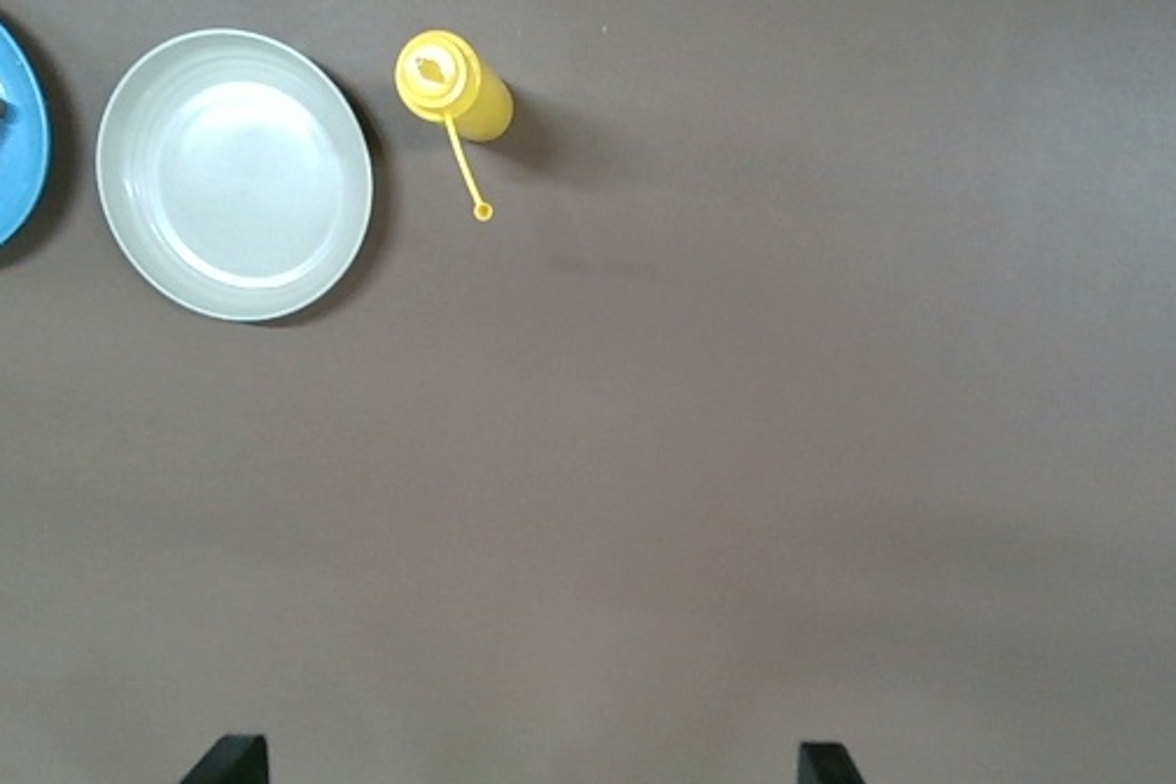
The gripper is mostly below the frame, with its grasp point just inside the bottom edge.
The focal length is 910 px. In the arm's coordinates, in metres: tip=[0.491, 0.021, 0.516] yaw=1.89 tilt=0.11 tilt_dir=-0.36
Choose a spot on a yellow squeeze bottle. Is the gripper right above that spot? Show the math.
Yellow squeeze bottle: pixel (446, 85)
Spot straight below the gripper: (626, 374)
Offset right in the image ≈ -0.091 m
Offset up in the image ≈ 0.180 m
Image right, in the arm's axes = (cos(yaw), sin(yaw)) = (cos(1.89), sin(1.89)) = (-0.314, 0.949)
Image up, in the arm's axes = (-sin(yaw), cos(yaw)) = (-0.949, -0.314)
Move = offset right × image right + offset up × image up = -0.091 × (-0.314, 0.949) + 0.180 × (-0.949, -0.314) = (-0.142, -0.143) m
Target = tip + move = (0.491, 0.021) + (-0.142, -0.143) = (0.349, -0.122) m
Distance to move = √((-0.142)² + (-0.143)²) = 0.202 m
Lined up (within 0.02 m)? 0.202 ≥ 0.02, so no
